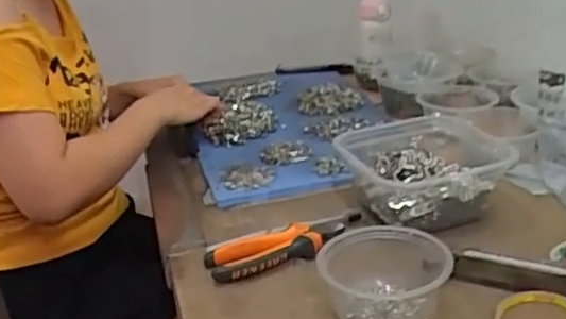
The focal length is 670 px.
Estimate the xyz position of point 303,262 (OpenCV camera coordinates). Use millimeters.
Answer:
(21, 106, 693)

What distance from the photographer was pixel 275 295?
648 millimetres

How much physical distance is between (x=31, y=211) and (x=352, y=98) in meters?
0.554

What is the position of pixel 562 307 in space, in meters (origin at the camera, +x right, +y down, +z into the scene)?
(0.253, 0.134, 0.598)

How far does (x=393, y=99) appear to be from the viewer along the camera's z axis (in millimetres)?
1063

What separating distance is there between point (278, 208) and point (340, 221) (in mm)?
90

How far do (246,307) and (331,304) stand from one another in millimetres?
82

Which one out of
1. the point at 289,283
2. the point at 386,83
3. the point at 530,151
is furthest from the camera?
the point at 386,83

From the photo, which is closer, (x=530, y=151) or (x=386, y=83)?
(x=530, y=151)

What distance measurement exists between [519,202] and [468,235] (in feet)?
0.305

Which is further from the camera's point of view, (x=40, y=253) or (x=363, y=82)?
(x=363, y=82)

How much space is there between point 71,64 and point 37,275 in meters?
0.295

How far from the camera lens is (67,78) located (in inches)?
35.81

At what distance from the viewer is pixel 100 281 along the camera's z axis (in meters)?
0.951

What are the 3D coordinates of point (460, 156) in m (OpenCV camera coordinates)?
(0.228, -0.003, 0.857)

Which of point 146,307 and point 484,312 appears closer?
point 484,312

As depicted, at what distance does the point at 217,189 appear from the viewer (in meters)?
0.851

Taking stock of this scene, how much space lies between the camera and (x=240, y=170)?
88.2 centimetres

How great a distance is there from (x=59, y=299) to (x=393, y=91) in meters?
0.578

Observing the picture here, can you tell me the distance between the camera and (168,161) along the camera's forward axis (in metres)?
0.947

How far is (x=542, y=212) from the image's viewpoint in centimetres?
77.4

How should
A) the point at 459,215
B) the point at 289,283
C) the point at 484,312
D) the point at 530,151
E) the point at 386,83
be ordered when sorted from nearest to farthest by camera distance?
1. the point at 484,312
2. the point at 289,283
3. the point at 459,215
4. the point at 530,151
5. the point at 386,83

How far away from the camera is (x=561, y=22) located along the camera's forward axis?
1.143 metres
